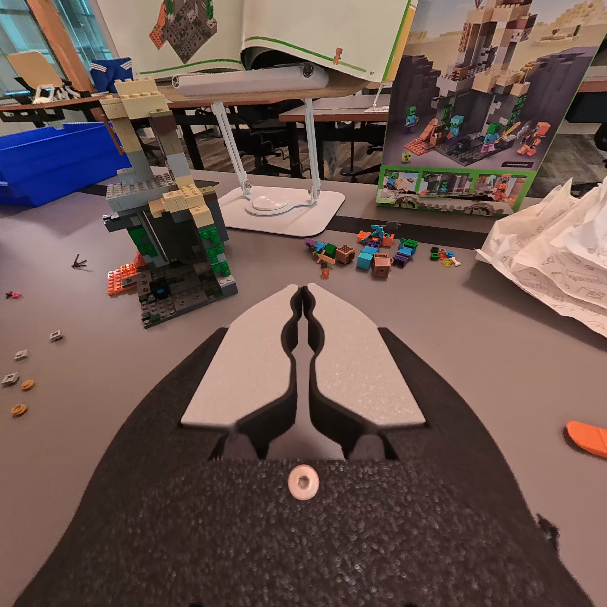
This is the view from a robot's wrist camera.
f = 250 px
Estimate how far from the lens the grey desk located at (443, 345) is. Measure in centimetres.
about 21.1 centimetres
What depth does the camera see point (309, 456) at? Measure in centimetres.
about 15.9 centimetres
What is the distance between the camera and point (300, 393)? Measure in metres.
about 0.189 metres
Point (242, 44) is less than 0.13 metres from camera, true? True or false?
false
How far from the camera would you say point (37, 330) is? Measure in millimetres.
about 257 millimetres
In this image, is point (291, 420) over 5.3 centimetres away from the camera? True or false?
true
